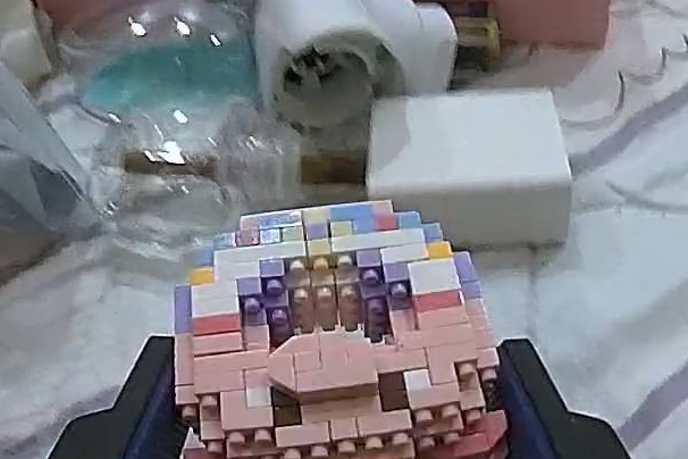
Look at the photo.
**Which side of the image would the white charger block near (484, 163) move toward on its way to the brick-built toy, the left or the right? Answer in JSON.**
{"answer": "left"}

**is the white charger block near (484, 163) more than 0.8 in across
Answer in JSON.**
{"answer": true}

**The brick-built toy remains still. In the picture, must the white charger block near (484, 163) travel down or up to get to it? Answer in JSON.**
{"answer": "down"}

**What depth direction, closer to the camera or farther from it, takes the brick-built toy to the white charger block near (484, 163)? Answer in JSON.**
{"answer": "farther"}

